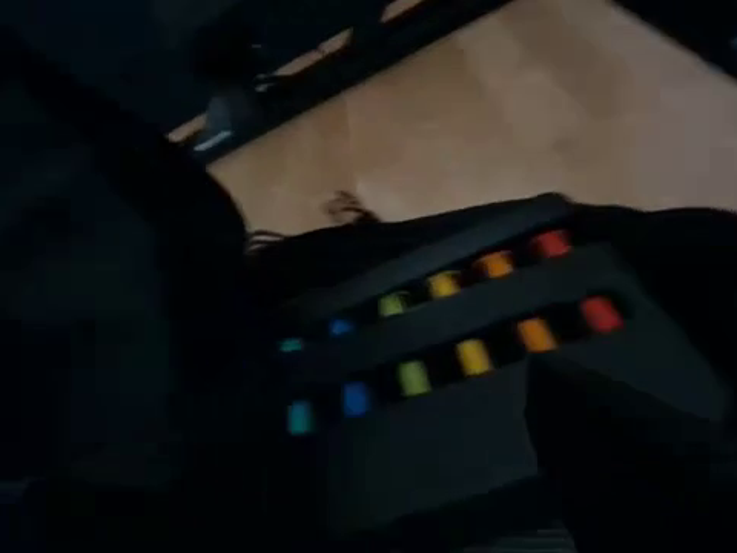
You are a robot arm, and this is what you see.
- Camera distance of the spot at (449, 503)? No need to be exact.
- 15 cm
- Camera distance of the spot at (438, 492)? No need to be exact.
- 15 cm
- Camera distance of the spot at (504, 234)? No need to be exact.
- 22 cm
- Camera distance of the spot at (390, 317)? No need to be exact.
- 21 cm
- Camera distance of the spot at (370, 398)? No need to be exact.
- 19 cm
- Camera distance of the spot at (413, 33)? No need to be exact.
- 54 cm
